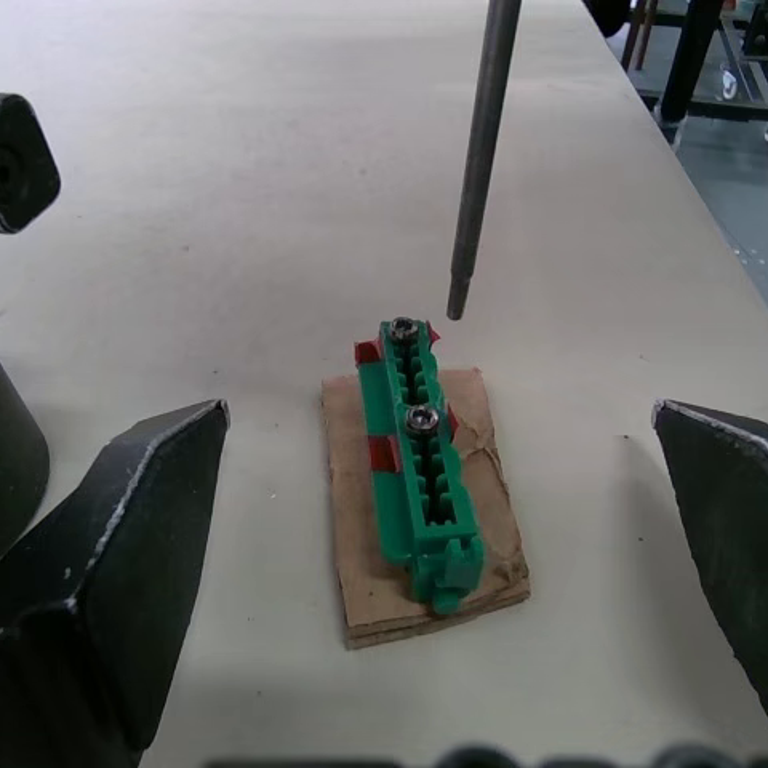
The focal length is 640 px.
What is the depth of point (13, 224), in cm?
6.9
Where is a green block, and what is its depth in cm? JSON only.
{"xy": [428, 520], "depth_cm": 8.9}
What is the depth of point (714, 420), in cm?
8.8
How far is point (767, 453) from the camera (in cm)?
7.4
